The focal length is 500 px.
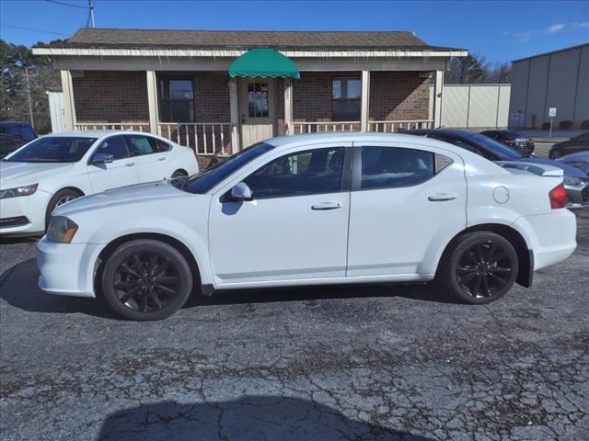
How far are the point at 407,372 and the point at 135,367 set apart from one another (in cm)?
185

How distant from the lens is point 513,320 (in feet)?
13.7

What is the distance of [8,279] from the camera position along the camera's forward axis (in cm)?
544

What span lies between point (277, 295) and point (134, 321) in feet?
4.37

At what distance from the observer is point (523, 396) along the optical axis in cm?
302

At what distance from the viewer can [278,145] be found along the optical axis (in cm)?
439

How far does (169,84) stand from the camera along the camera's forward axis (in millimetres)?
14672

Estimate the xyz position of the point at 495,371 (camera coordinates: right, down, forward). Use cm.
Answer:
(134, 101, 331)

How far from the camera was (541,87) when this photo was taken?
5172 cm

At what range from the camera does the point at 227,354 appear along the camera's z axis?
11.8 ft

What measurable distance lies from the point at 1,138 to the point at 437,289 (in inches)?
420

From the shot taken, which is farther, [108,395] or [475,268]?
[475,268]

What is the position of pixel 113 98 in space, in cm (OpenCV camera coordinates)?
(-531, -358, 1459)

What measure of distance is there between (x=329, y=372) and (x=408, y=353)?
648mm

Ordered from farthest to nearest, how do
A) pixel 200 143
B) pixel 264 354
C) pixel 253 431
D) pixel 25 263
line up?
pixel 200 143 > pixel 25 263 > pixel 264 354 > pixel 253 431

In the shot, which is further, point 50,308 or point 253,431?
point 50,308

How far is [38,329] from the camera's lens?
13.4 feet

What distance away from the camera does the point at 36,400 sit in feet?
9.98

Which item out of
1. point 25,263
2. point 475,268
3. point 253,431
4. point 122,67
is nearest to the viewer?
point 253,431

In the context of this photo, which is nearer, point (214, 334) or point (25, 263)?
point (214, 334)

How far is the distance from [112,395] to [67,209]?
1836 mm

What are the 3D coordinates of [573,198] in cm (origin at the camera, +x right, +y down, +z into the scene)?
(452, -35, 803)

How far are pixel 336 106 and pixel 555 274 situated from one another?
10780mm
